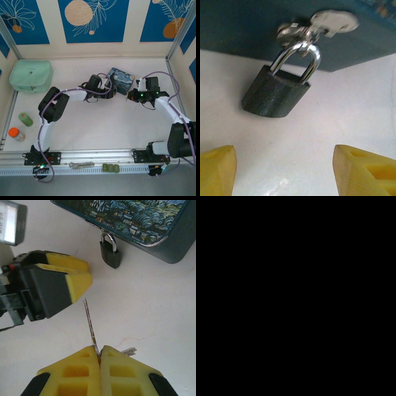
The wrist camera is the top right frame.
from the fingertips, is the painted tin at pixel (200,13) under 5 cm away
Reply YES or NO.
NO
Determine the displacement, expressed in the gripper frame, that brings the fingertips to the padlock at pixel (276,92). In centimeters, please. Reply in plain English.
0.5 cm to the left, 2.3 cm up and 2.1 cm forward, relative to the hand.
